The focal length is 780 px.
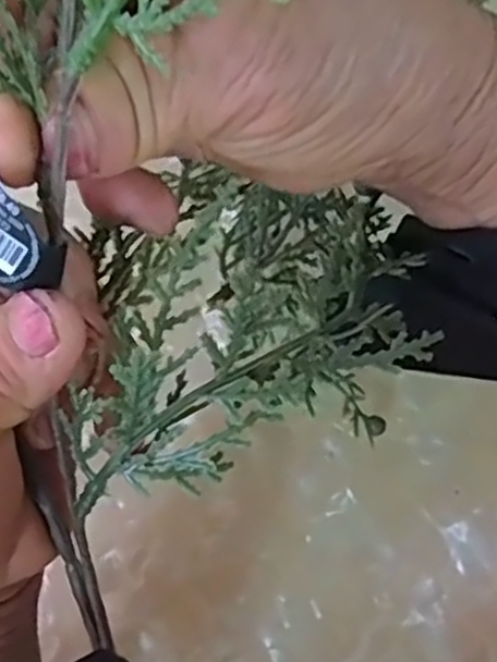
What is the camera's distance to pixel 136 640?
0.265 meters

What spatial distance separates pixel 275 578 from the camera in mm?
277

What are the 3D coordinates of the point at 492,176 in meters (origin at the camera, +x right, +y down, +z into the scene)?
(0.055, -0.035, 0.196)

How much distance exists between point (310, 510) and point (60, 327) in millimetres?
156

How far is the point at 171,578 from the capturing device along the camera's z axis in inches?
10.65

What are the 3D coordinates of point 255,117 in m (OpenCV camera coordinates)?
(0.000, -0.040, 0.156)

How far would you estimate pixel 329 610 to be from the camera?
27.6 centimetres

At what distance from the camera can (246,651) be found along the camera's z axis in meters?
0.267

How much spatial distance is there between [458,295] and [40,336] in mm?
126

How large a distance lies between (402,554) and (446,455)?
0.040 metres

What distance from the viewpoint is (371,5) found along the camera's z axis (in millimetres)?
156

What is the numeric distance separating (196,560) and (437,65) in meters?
0.179

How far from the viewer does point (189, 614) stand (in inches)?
10.55

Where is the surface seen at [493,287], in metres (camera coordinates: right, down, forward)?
(0.067, -0.010, 0.231)

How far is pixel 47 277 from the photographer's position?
0.162 m

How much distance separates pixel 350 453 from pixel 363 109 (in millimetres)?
157

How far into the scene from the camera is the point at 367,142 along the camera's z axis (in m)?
0.174
